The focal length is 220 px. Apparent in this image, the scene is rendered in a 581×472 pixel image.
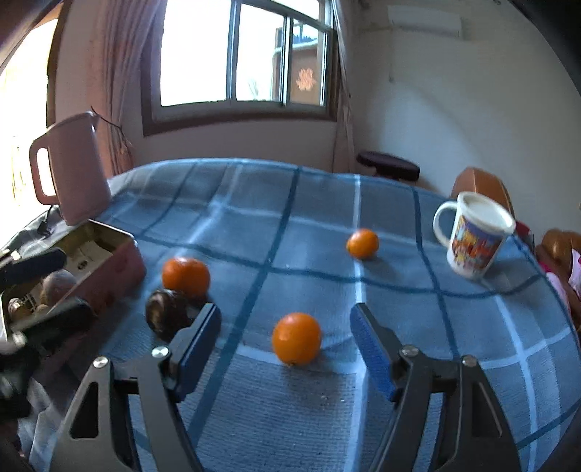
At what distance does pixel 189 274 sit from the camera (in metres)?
0.175

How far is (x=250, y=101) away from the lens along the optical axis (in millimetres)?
1386

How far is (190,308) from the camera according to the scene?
0.592ft

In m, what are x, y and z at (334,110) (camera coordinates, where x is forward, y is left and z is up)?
(2.051, -0.465, 1.329)

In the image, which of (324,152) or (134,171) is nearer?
(134,171)

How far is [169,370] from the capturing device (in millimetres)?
61

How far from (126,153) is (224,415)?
1.116m

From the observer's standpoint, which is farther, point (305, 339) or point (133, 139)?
point (133, 139)

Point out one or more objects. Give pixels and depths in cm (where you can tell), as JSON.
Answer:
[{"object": "upright pink jug", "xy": [72, 167]}, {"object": "smaller orange", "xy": [362, 243], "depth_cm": 25.4}, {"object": "dark round stool", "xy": [388, 167], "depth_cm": 177.0}, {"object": "window", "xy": [247, 58]}, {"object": "printed mug", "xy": [472, 236], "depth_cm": 21.0}, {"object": "blue checked cloth", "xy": [309, 400], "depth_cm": 12.2}]

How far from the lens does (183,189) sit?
1.207 feet

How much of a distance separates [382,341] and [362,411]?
0.081m

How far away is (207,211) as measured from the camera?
1.075ft

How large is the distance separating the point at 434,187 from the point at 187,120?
2.293 metres

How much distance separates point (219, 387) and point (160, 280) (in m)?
0.136

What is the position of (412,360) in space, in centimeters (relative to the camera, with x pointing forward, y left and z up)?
(6.3, -4.6, -4.5)

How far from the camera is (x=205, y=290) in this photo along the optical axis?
187 millimetres

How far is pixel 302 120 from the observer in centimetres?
178.2

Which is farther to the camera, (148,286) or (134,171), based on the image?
(134,171)
